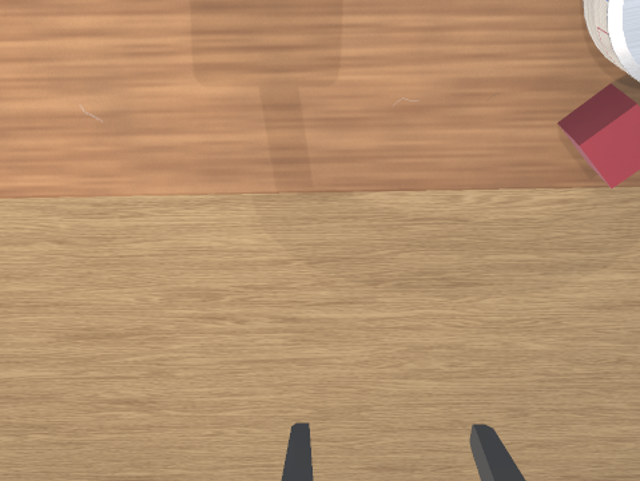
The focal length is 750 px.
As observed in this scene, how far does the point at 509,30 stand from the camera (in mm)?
348

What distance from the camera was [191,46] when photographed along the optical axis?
34.0cm

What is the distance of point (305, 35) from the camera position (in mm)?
342

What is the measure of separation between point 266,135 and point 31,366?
1.15m

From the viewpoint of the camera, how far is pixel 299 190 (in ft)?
1.24

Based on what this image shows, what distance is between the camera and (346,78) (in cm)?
35.3

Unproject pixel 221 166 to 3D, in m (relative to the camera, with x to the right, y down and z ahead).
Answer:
(-0.049, -0.037, 0.370)

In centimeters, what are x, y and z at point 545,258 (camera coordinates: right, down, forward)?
(38.4, 3.1, 132.0)

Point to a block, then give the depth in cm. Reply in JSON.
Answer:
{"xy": [613, 135], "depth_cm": 34.5}

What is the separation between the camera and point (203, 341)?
1.36m

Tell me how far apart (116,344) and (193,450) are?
11.60 inches

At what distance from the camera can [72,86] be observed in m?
0.34

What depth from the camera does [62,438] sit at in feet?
4.76
